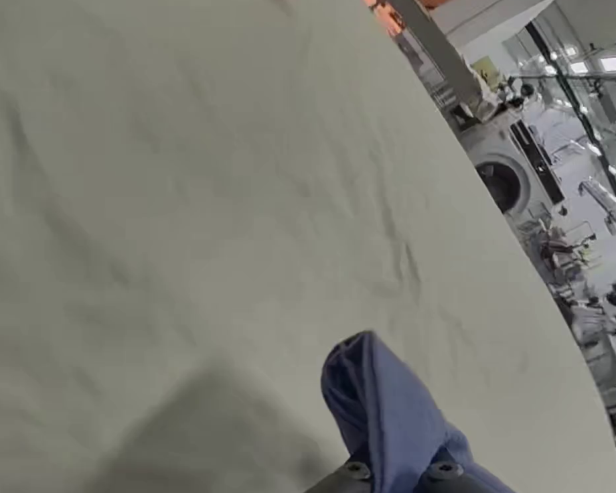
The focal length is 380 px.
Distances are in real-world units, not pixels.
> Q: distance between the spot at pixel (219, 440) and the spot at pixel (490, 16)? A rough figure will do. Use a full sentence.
The distance of the spot at pixel (219, 440) from the spot at pixel (490, 16) is about 288 inches.
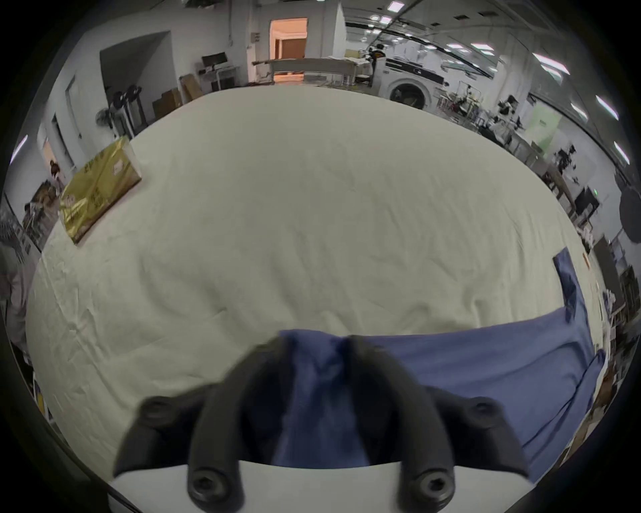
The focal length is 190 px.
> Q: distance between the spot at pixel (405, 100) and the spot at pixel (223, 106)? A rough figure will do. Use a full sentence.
The distance of the spot at pixel (405, 100) from the spot at pixel (223, 106) is about 71 inches.
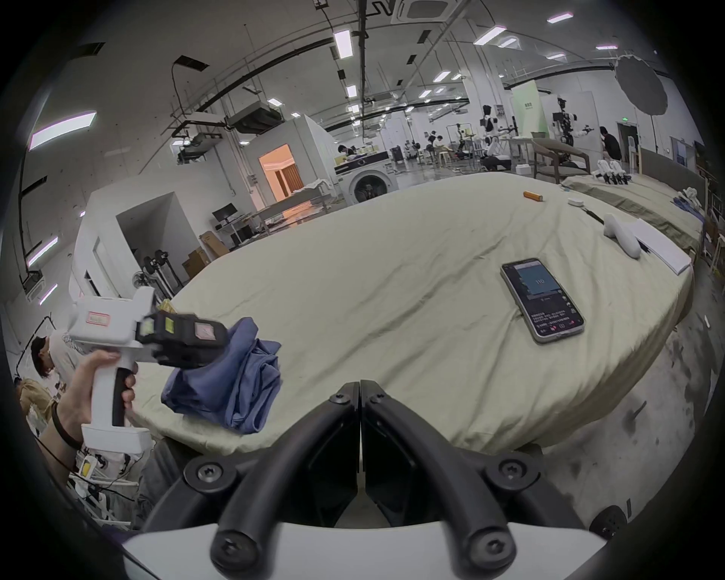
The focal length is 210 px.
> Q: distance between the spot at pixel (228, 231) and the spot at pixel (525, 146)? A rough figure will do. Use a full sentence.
The distance of the spot at pixel (228, 231) from the spot at pixel (525, 146) is about 345 inches.
